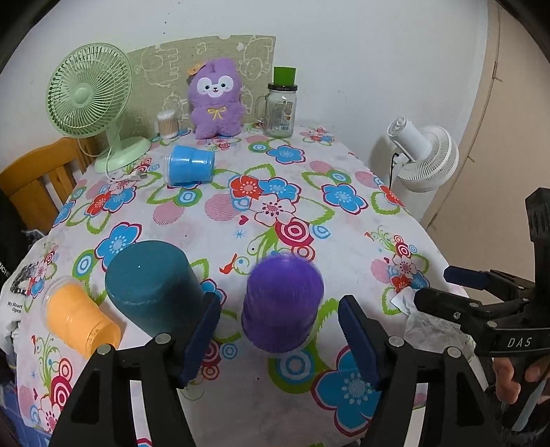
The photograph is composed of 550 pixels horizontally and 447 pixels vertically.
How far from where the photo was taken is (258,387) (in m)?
0.151

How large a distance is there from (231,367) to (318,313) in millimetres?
104

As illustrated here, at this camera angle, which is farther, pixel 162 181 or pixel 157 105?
pixel 157 105

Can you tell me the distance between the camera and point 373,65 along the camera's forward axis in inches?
21.21

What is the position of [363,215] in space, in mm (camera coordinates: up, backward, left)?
(15, -328, -140)

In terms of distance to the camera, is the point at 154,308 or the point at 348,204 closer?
the point at 154,308

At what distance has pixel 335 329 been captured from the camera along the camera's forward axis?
196 mm

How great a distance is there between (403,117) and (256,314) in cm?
93.3

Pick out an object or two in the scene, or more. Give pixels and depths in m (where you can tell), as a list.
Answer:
- flowered tablecloth [275,205]: 0.330 m
- purple plastic cup [281,304]: 0.133 m
- dark teal cup [148,286]: 0.107 m
- orange cup [81,321]

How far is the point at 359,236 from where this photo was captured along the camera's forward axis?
29.3cm

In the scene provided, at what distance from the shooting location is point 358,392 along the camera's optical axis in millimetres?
146

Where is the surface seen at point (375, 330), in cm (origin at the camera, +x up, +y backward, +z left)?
(-4.6, -8.0, -4.4)

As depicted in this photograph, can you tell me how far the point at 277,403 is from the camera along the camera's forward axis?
0.462 ft

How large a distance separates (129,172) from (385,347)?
1.720 ft

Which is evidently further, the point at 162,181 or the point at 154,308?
the point at 162,181

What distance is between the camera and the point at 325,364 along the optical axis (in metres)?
0.169

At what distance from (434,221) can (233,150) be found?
128.3 centimetres

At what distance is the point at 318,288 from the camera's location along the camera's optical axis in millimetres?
144
